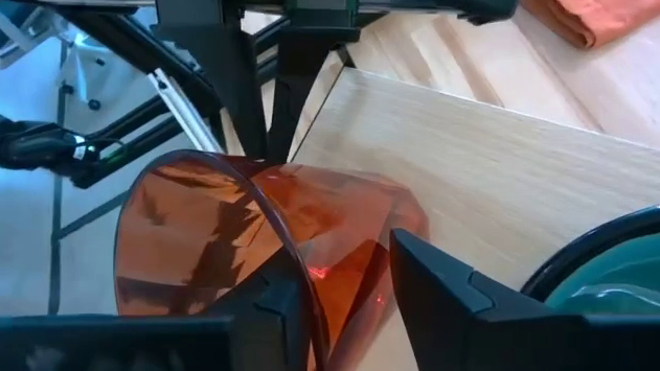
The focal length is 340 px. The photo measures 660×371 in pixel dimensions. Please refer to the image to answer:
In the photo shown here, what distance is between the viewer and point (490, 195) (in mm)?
185

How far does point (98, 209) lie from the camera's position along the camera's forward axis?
179.1 cm

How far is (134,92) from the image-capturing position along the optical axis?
1.882 m

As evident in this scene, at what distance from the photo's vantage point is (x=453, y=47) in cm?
38.1

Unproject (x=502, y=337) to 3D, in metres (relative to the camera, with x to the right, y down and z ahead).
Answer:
(0.026, 0.023, 0.050)

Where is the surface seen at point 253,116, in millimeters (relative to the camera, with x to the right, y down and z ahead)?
(-31, -28, 136)

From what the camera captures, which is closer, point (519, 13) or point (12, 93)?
point (519, 13)

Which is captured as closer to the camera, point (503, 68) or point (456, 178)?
point (456, 178)

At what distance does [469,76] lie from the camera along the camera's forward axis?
0.363m

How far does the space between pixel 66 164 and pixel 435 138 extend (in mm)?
540

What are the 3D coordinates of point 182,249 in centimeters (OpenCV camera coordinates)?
(-6.0, 2.6, 13.7)

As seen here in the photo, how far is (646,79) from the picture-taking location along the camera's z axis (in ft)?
0.986

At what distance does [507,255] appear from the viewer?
0.173 metres

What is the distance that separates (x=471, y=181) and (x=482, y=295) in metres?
0.137

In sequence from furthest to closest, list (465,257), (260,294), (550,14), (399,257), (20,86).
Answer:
(20,86) → (550,14) → (465,257) → (399,257) → (260,294)

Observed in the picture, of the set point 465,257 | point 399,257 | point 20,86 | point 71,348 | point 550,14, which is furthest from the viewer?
point 20,86

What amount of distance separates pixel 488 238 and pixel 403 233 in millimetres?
101

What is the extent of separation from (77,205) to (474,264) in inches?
88.51

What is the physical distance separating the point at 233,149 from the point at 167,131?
5.38 inches

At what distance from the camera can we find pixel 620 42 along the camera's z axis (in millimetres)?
317

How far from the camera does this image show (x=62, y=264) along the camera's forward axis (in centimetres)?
176.6

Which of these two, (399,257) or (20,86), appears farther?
(20,86)

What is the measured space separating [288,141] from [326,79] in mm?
118
